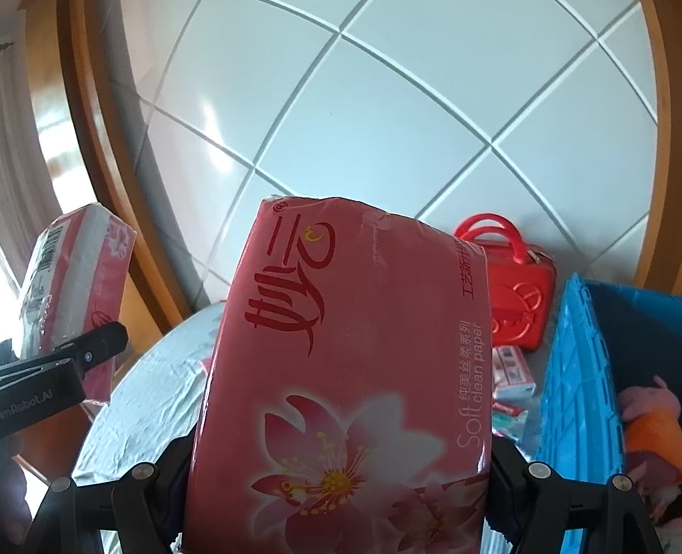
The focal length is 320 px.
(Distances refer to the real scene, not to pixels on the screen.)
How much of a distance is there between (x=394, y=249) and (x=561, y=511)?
0.086 metres

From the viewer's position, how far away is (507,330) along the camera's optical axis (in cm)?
60.9

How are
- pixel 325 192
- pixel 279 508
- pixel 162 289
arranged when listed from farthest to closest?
1. pixel 162 289
2. pixel 325 192
3. pixel 279 508

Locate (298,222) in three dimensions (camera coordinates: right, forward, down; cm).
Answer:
(-1.3, 9.5, -1.7)

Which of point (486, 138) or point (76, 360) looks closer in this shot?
point (76, 360)

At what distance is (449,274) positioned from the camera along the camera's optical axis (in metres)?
0.094

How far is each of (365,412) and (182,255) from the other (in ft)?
3.768

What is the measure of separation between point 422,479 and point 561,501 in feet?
0.126

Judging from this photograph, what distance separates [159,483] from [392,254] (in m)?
0.092

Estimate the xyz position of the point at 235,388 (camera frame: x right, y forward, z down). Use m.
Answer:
(-0.027, 0.073, 0.027)

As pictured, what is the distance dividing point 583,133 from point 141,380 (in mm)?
1357

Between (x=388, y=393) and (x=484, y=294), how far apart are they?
46 mm

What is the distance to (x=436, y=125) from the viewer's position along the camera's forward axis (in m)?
0.640

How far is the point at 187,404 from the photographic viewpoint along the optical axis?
695 mm

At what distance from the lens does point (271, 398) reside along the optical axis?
73 mm

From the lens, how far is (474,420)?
0.250 ft

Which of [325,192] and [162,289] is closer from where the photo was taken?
[325,192]

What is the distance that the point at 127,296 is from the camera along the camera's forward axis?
1035mm

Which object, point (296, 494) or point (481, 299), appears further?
point (481, 299)

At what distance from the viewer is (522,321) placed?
585 mm

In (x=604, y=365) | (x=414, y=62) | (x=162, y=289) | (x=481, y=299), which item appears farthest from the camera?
(x=162, y=289)

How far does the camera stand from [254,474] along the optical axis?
6.4 cm

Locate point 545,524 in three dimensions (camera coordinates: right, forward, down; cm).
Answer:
(4.6, 4.3, 5.2)
